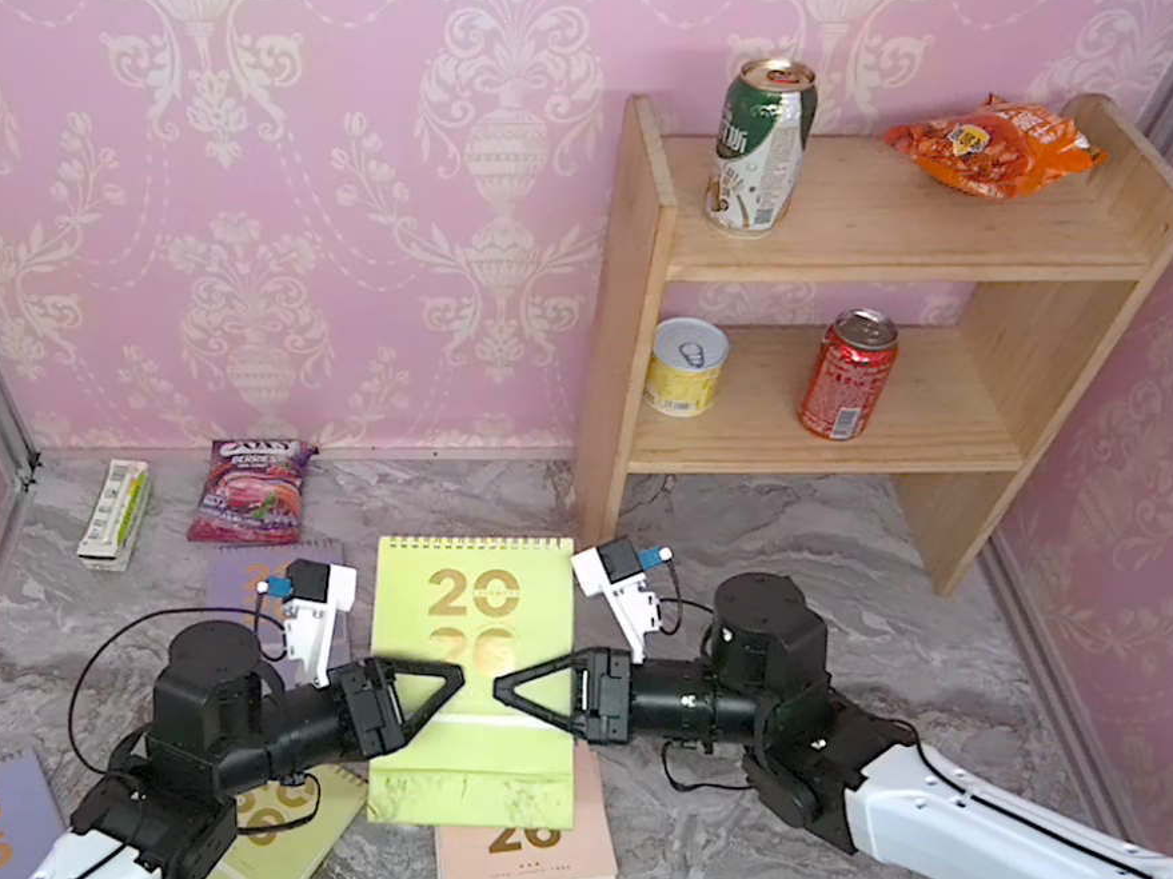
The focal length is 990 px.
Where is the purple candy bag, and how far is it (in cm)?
(251, 494), 114.6 cm
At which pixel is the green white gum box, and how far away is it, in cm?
(111, 531), 109.5 cm
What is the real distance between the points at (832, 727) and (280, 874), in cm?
50.2
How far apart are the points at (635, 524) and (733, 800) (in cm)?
34.9
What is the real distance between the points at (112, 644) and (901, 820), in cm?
52.5
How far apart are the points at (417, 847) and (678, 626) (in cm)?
35.2
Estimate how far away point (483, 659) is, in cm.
74.2
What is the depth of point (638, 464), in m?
0.933
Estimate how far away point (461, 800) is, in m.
0.723
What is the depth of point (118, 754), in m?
0.629
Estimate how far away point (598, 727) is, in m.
0.671
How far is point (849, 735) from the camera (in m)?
0.630
